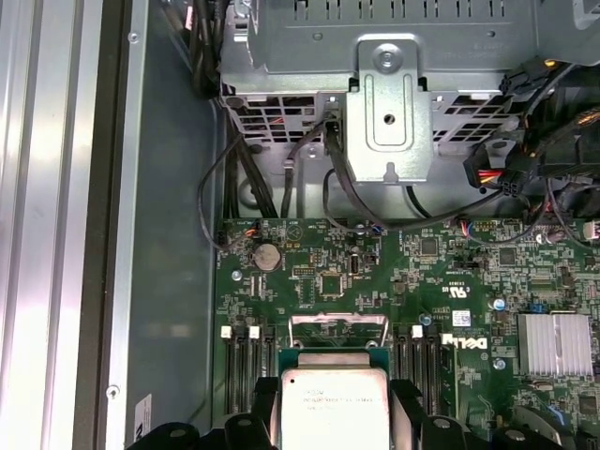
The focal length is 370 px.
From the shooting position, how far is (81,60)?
1.085 ft

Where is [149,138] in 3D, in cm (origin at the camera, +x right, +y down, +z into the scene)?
(-6.8, -4.2, 16.9)

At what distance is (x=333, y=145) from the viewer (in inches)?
8.63

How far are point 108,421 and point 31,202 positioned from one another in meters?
0.268

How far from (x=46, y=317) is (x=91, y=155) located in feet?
0.789

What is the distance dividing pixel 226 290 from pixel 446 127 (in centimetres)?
20.1

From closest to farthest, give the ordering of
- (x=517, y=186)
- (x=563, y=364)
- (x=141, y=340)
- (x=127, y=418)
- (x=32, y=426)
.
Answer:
(x=127, y=418) < (x=141, y=340) < (x=517, y=186) < (x=563, y=364) < (x=32, y=426)

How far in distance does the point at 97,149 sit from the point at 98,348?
0.075m

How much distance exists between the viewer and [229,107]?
0.233 m

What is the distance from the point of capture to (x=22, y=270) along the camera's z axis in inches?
12.47

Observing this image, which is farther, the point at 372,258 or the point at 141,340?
the point at 372,258

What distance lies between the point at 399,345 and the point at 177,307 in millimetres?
158

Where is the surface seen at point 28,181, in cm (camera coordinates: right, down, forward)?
(-23.7, -4.3, 32.3)

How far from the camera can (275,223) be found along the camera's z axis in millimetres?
287

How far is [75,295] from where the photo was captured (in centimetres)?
31.4

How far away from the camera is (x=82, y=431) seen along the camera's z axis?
0.429 feet

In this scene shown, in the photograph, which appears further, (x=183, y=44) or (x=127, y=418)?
(x=183, y=44)

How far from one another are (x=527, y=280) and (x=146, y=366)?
0.863ft

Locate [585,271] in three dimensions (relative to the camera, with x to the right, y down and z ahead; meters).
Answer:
(0.213, 0.030, 0.273)

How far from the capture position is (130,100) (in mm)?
145

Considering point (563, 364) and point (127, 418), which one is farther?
point (563, 364)

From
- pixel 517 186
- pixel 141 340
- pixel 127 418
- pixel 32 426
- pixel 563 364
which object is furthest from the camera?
pixel 32 426

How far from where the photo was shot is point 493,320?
272mm
